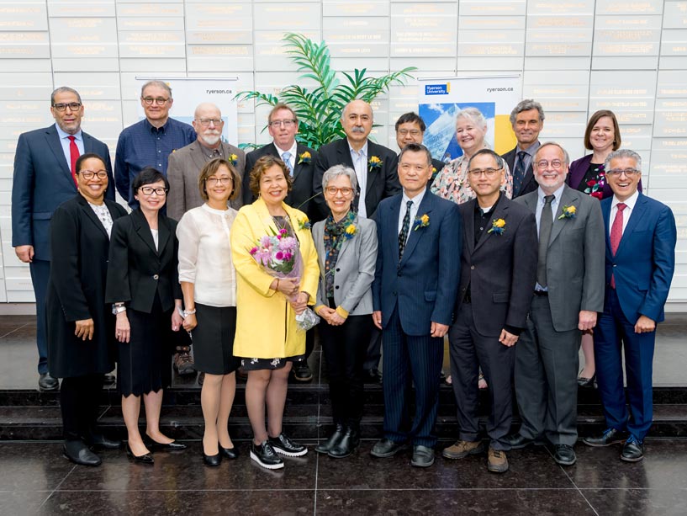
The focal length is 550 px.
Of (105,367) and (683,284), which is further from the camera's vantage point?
(683,284)

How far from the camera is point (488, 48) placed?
603 cm

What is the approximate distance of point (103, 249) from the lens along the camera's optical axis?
3.34m

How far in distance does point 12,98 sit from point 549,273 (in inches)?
233

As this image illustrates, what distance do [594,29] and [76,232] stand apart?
567cm

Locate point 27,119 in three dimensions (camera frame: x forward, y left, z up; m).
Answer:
(6.08, 3.51, 1.54)

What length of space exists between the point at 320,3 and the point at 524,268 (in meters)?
4.15

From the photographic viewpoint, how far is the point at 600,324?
3505 millimetres

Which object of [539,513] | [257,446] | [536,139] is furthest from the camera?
[536,139]

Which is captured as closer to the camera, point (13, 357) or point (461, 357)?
point (461, 357)

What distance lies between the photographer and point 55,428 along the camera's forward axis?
3.77m

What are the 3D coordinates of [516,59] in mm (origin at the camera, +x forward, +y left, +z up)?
(6061, -1916, 2196)

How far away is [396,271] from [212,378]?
1276 millimetres

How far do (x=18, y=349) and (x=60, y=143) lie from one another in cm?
205

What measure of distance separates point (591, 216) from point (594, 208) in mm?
57

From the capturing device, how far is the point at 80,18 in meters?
5.91

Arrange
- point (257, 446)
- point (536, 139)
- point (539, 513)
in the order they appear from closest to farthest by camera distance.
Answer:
1. point (539, 513)
2. point (257, 446)
3. point (536, 139)

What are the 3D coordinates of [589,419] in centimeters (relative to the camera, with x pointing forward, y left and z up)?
(378, -170, -111)

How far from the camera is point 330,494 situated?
3072 mm

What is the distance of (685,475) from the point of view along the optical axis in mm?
3288

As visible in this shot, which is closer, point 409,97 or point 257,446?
point 257,446

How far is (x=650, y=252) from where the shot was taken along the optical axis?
11.1 ft

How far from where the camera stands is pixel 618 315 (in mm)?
3450
